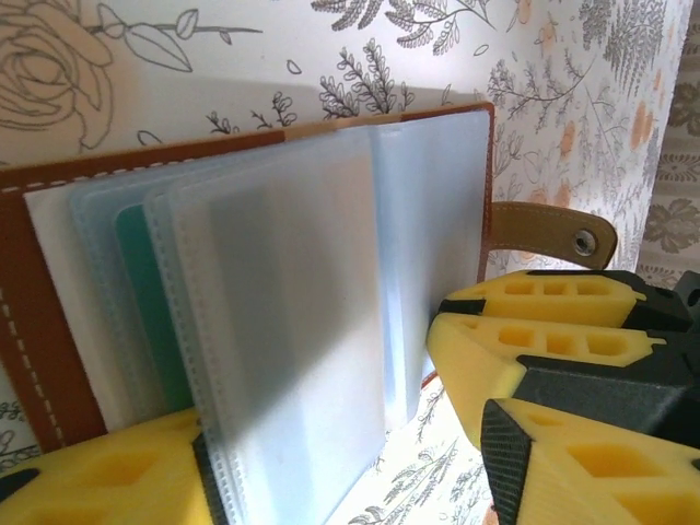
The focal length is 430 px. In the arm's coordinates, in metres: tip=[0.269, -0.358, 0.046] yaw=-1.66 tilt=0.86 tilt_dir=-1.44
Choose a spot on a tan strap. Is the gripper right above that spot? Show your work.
Tan strap: pixel (572, 235)
Going straight down, the gripper lands at: (321, 397)
Error right in the picture ≈ 0.104 m
Error up in the picture ≈ 0.024 m
Picture right, in the arm's axes = (cos(yaw), sin(yaw)) = (cos(-1.66), sin(-1.66)) = (-0.089, -0.996)
Picture up, in the arm's axes = (-sin(yaw), cos(yaw)) = (0.996, -0.089)
Move = error right × picture right + error up × picture up = 0.104 × (-0.089, -0.996) + 0.024 × (0.996, -0.089) = (0.015, -0.106) m
Goal = tip + move = (0.269, -0.358) + (0.015, -0.106) = (0.284, -0.464) m
Length of the move = √(0.015² + (-0.106)²) = 0.107 m
Lined up (within 0.02 m)? 0.107 ≥ 0.02, so no
